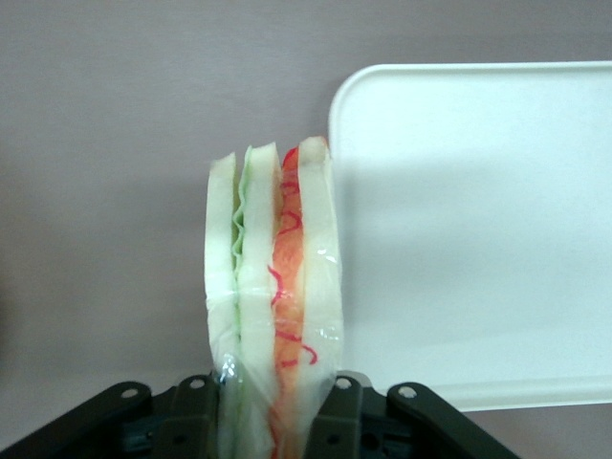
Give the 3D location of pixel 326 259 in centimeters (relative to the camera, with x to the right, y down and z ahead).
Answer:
(0.6, 0.8, 12.2)

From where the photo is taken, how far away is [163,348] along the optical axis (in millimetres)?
290

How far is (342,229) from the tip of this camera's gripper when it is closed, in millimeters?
124

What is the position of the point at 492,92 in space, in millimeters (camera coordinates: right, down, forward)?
(124, -96, 247)

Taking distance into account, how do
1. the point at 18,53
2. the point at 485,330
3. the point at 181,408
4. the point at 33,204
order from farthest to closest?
the point at 485,330
the point at 33,204
the point at 18,53
the point at 181,408

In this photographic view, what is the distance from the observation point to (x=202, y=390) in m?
0.114

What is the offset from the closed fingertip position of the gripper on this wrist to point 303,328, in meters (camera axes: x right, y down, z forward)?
(0.011, -0.023, -0.048)

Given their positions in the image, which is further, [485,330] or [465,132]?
[485,330]

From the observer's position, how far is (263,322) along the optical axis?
117 mm

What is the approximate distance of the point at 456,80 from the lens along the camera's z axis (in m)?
0.244

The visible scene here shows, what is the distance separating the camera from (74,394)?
297 millimetres

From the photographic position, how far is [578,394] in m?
0.317

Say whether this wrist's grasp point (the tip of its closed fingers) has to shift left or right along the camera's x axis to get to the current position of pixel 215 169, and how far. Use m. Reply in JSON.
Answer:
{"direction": "left", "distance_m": 0.026}

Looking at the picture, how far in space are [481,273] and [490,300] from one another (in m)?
0.025

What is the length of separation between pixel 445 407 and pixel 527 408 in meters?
0.290

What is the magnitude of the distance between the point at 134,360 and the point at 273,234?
0.749ft

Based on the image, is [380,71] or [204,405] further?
[380,71]

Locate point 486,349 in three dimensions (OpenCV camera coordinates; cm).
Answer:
(14.6, 9.5, 30.3)

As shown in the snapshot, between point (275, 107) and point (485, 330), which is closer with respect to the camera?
point (275, 107)

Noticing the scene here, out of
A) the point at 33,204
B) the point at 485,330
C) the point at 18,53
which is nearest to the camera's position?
the point at 18,53

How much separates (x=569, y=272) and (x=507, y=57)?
0.169m

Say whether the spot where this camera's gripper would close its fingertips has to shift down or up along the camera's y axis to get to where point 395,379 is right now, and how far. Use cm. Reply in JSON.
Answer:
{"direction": "down", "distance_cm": 6.7}

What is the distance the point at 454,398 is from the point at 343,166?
0.217 metres

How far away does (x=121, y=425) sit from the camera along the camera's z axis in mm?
102

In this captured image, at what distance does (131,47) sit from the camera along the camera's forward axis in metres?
0.231

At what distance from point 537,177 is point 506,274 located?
0.250 ft

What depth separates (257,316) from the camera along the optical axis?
0.117m
